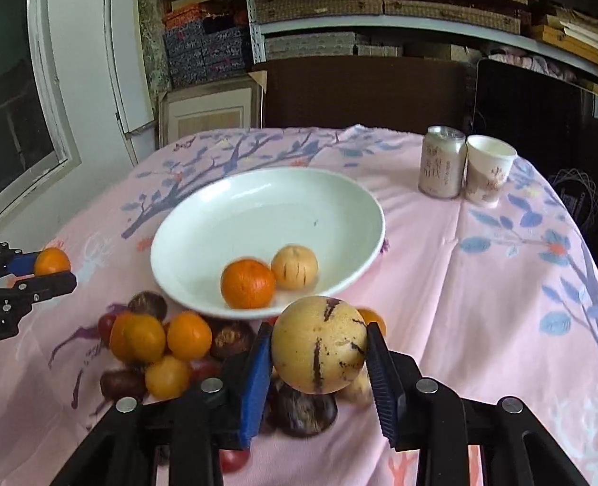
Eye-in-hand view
Please tell me the depth of the spot at pixel [245, 103] as seen from the camera. Measure in cm. A rough figure will do. Number only.
Answer:
118
From the camera, how far is the spot at pixel [253, 307], in cm? A rough figure will do. Number only.
Answer:
23
i need the depth for the spot at pixel [495, 373]
Measure in cm. A rough figure will do. Number only.
Answer:
17
Next: the spot at pixel [226, 201] or the spot at pixel [243, 23], which is closer to the camera?
Answer:
spot at pixel [226, 201]
